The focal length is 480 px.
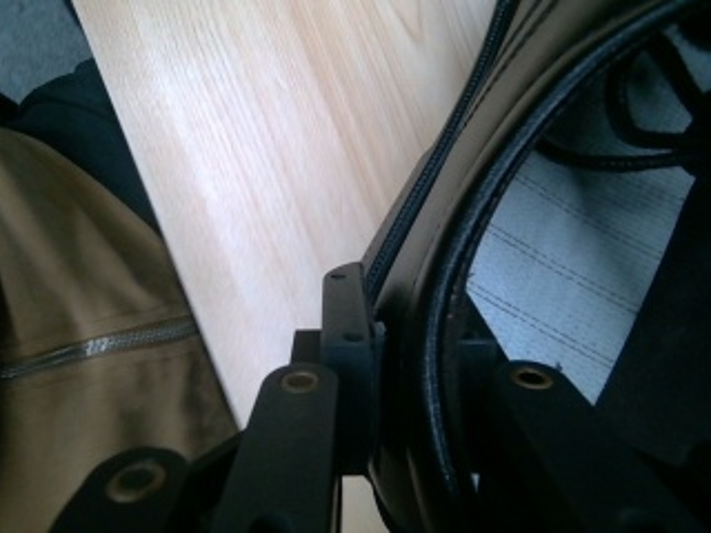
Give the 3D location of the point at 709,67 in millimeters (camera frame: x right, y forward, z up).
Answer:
(124, 171, 70)

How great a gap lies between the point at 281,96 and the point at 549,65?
150mm

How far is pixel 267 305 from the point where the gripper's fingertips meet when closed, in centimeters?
10.4

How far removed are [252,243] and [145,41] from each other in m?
0.100

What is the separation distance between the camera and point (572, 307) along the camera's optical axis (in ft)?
0.615

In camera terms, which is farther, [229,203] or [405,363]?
[229,203]

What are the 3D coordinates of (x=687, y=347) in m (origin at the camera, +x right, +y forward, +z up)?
(0.127, 0.186, -0.031)

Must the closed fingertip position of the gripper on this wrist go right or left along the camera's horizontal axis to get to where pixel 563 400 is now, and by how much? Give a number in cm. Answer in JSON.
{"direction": "right", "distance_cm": 2.2}

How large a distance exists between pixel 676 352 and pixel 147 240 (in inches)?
9.76

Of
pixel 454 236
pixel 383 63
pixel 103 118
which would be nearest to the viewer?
pixel 454 236

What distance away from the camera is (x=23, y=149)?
0.244m

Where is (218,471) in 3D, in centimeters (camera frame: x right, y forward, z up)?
(-1.8, 6.5, -2.8)

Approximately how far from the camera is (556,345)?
18.9 centimetres

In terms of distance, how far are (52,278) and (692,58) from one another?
0.274 m

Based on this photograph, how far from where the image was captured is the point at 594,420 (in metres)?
0.062

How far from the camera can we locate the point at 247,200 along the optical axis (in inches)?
8.04

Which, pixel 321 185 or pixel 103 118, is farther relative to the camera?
pixel 103 118

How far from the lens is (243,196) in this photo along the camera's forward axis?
20.4 centimetres

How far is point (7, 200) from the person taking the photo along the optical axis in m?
0.212

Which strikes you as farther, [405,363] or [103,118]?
[103,118]

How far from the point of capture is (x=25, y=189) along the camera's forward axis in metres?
0.222

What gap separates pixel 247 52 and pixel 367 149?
0.215 ft

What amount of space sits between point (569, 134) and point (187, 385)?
8.16 inches

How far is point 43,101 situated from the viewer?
0.303 meters

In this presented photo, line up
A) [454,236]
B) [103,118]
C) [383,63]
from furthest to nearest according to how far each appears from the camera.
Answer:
[103,118], [383,63], [454,236]

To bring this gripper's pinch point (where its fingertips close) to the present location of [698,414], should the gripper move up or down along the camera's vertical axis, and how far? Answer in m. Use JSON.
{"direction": "down", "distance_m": 0.050}

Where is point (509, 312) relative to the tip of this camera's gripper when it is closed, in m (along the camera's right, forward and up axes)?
(0.054, 0.077, -0.011)
